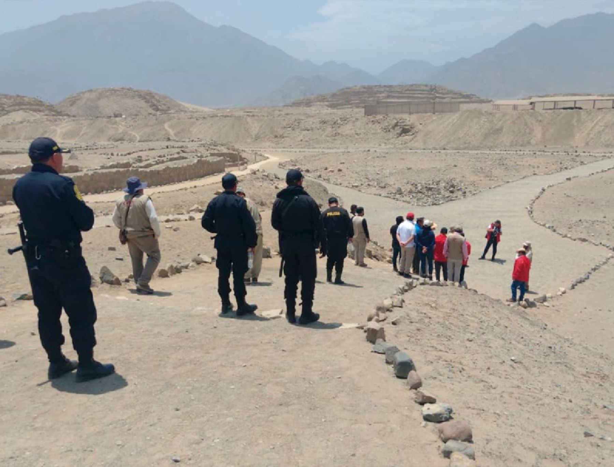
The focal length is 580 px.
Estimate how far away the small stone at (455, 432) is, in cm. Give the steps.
Endpoints: (437, 431), (472, 431)
Physical span ≈ 27.3 cm
Span in pixels = 472 - 437 = 35 px
Distance = focal length × physical span / span in pixels = 580 × 27.3 / 35 = 452.4 cm
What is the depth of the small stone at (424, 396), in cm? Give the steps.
Endpoints: (414, 391), (436, 402)
Physical span ≈ 21.4 cm
Span in pixels = √((436 - 414)² + (402 - 391)²) = 25 px
Distance = focal length × physical span / span in pixels = 580 × 21.4 / 25 = 496.5 cm
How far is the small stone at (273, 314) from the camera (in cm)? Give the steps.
Endpoints: (260, 315), (283, 313)
Physical span ≈ 31.9 cm
Span in pixels = √((283 - 260)² + (315 - 313)²) = 23 px
Distance = focal length × physical span / span in pixels = 580 × 31.9 / 23 = 804.4 cm
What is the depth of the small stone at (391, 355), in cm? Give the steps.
Endpoints: (395, 346), (385, 362)
Physical span ≈ 20.6 cm
Span in pixels = √((395 - 385)² + (362 - 346)²) = 19 px
Distance = focal length × physical span / span in pixels = 580 × 20.6 / 19 = 628.8 cm
